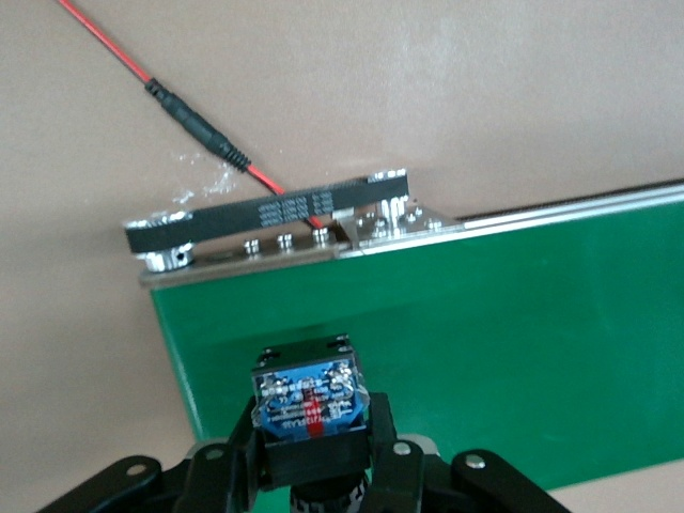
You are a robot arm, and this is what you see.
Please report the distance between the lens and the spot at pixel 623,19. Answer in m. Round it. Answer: approximately 0.23 m
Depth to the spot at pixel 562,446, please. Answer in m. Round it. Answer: approximately 0.21 m
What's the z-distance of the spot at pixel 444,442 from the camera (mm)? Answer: approximately 201 mm
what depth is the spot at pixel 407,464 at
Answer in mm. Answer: approximately 108 mm
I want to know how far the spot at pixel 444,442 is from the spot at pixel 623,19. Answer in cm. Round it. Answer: approximately 25 cm
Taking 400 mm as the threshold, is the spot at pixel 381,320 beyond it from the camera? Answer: nope
